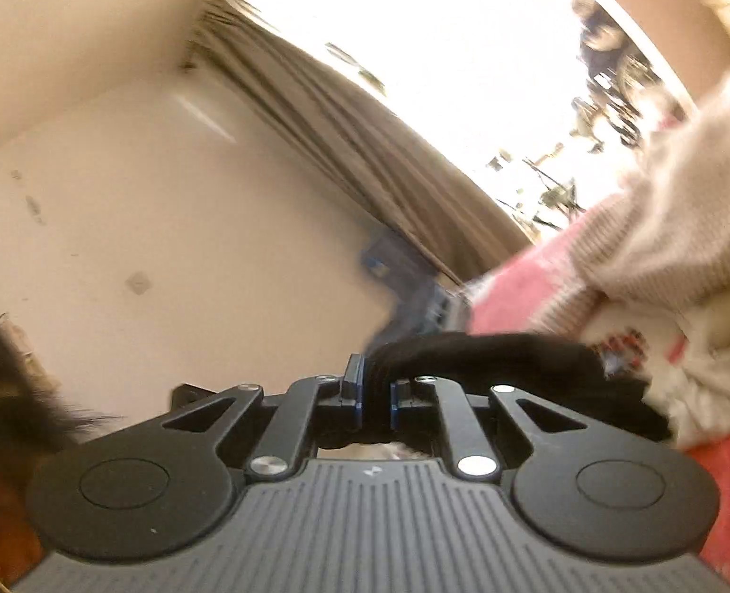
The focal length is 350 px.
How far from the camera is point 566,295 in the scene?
49.6cm

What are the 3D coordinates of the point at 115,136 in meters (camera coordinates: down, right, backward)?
(-0.765, -1.226, -1.270)

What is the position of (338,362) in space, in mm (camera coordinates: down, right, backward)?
(309, -125, -1627)

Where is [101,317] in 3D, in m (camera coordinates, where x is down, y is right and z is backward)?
(0.086, -0.971, -1.033)

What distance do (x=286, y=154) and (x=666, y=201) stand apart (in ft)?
6.161

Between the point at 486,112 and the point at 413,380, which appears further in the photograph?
the point at 486,112

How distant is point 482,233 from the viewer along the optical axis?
1.631 meters

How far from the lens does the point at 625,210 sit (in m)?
0.425

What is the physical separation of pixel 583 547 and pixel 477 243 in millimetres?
1734

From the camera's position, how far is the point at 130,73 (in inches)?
50.67

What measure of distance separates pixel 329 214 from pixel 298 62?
2.721 feet

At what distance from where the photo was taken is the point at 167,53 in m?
1.401

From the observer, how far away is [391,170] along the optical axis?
163.9 centimetres

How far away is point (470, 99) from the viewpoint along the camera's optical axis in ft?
6.449

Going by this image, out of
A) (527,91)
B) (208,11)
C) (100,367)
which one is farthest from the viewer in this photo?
(527,91)

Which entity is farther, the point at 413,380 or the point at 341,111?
the point at 341,111

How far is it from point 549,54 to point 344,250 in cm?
179.5

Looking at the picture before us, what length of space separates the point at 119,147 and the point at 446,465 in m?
1.850

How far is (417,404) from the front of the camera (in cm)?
9.2

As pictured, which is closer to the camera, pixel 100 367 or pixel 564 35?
pixel 100 367

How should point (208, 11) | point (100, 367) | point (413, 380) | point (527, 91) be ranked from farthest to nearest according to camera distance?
point (527, 91), point (208, 11), point (100, 367), point (413, 380)

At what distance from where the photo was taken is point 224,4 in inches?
50.24

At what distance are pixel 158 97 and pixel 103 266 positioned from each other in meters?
1.065
